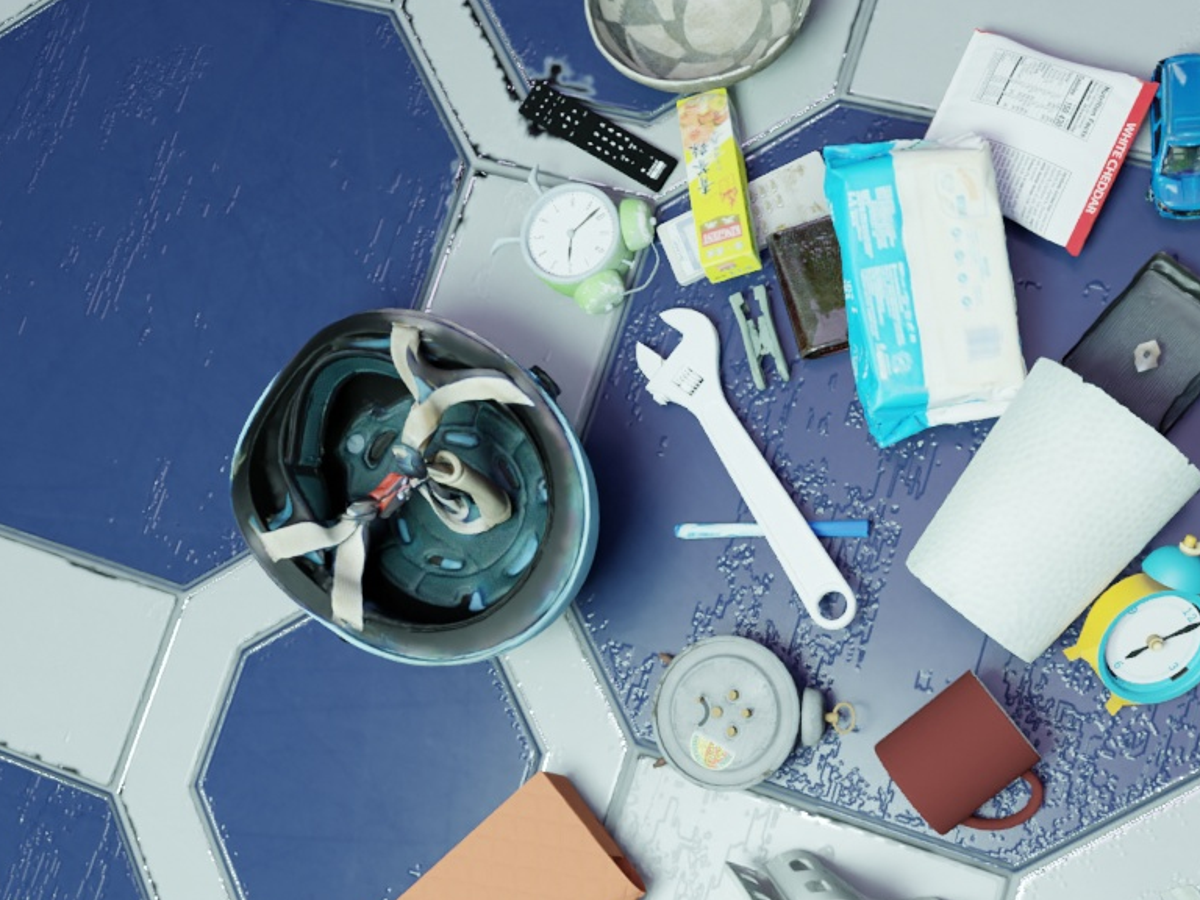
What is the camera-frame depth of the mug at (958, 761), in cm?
94.2
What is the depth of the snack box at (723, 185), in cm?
106.6
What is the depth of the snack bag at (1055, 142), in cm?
102.4
